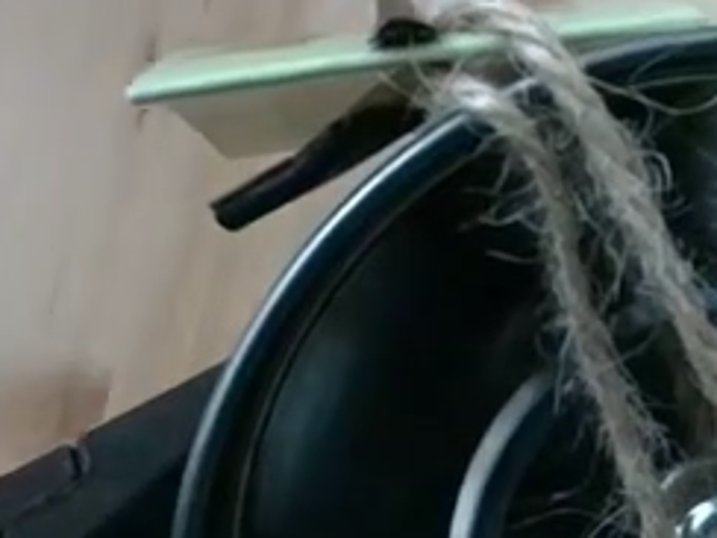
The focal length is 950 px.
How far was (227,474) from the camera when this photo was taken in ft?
0.22

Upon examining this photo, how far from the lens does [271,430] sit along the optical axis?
69 mm

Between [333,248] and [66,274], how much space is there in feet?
0.36

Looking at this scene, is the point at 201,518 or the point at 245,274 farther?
the point at 245,274

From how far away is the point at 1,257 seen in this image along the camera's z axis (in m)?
0.17

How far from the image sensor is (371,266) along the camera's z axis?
6.8 cm

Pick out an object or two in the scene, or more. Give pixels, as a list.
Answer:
- pale green tag (409, 51)

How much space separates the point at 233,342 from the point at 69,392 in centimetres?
2.6

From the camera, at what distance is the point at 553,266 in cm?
6.8

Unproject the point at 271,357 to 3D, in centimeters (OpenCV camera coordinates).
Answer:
(-0.5, 0.6, 6.7)

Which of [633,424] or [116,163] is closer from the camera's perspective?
[633,424]

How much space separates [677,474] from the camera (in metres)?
0.07

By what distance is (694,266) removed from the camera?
0.07 meters

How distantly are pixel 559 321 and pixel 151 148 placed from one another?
112 mm

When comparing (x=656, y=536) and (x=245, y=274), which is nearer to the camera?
(x=656, y=536)

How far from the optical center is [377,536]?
71 mm

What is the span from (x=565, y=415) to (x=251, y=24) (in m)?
0.12

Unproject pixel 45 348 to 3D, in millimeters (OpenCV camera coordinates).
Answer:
(-48, 12, 166)
